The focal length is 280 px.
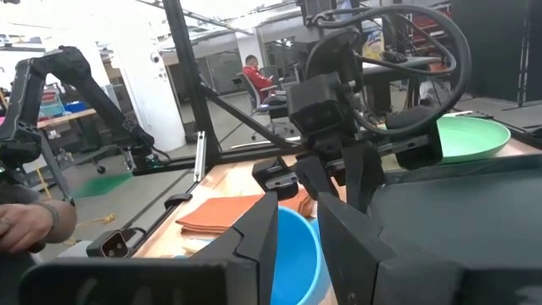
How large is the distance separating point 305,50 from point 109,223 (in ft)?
9.142

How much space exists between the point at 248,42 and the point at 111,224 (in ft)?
10.357

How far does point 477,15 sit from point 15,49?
619.8 centimetres

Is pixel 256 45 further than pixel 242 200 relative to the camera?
Yes

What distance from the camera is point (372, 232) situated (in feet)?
0.232

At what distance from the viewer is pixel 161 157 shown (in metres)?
0.902

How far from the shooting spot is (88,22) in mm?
3867

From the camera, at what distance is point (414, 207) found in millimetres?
417

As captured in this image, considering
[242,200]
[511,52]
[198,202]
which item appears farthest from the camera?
[511,52]

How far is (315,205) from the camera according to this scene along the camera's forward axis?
485 mm

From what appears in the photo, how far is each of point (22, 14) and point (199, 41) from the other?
89.98 inches

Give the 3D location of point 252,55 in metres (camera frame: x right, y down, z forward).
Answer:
(-0.293, -1.521, 4.333)

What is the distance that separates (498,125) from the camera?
0.554m

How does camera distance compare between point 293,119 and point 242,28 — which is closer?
point 293,119

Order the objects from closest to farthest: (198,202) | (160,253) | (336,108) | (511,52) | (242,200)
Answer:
1. (336,108)
2. (160,253)
3. (242,200)
4. (198,202)
5. (511,52)

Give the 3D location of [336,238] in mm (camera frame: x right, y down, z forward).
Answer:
(20, 26, 83)

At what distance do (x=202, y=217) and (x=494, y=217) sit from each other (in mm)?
447

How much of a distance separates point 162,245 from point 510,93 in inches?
178.44

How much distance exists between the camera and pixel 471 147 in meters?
0.562

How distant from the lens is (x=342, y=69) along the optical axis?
302 millimetres

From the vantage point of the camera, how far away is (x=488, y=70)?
12.049ft

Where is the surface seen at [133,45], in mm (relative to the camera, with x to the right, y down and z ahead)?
(-1769, -1376, 3531)

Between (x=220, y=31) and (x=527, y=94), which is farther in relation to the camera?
(x=220, y=31)
